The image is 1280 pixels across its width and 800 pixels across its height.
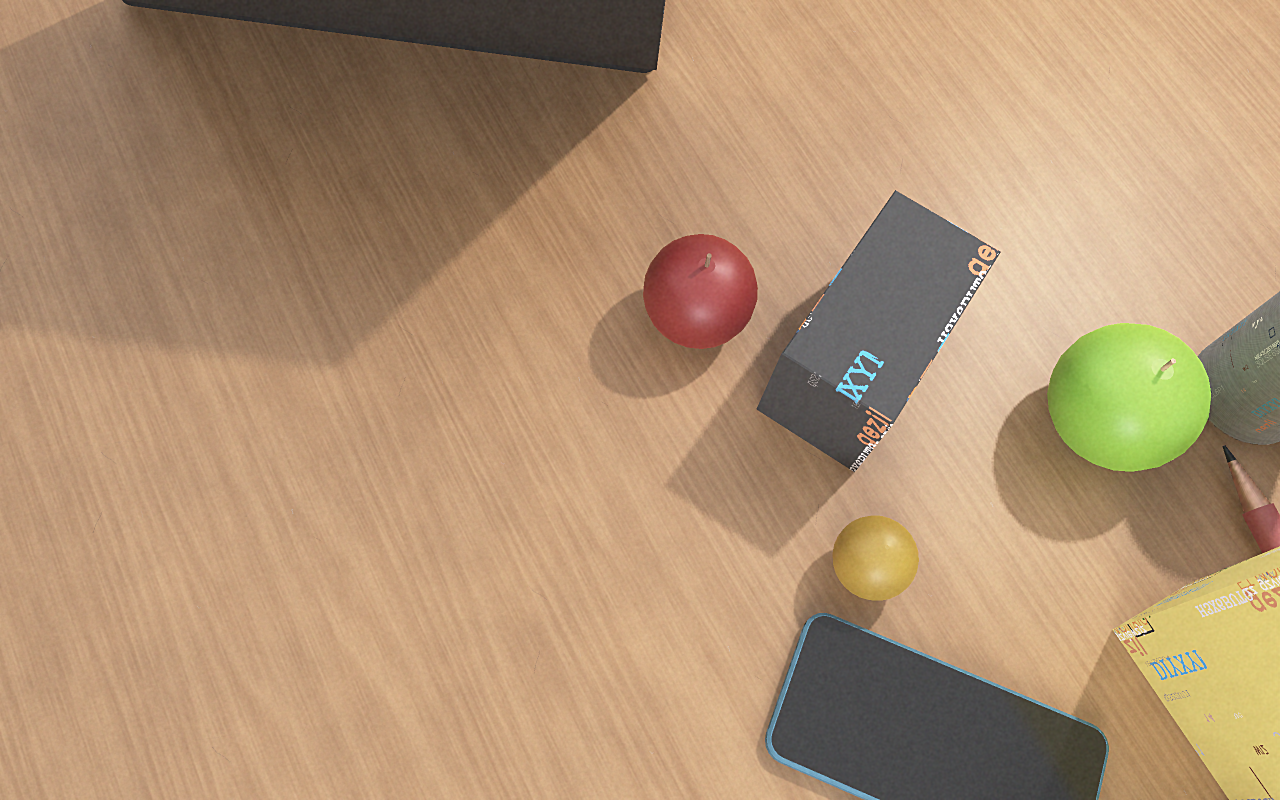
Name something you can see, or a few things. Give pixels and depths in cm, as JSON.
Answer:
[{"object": "phone", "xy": [922, 726], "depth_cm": 51.9}]

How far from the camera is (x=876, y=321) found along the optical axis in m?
0.53

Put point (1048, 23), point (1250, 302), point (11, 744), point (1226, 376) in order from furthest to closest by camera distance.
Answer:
point (1048, 23)
point (1250, 302)
point (1226, 376)
point (11, 744)

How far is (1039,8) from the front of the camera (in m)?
0.71

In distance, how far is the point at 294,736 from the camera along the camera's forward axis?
0.51m

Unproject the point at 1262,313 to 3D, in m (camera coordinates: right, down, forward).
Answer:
(0.324, -0.045, 0.550)

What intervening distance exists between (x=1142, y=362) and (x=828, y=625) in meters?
0.21

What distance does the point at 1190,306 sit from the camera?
0.63 meters

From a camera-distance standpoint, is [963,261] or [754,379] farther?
[754,379]

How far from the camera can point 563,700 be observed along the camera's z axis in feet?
1.71

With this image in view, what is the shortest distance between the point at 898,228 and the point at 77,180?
467mm

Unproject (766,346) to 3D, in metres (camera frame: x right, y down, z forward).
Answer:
(0.072, -0.030, 0.602)

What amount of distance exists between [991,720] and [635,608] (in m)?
0.18

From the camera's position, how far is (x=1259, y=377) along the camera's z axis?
551 mm

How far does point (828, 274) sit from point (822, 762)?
0.900 feet

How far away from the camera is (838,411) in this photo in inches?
20.89

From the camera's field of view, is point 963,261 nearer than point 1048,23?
Yes

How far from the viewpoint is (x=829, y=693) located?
20.55 inches
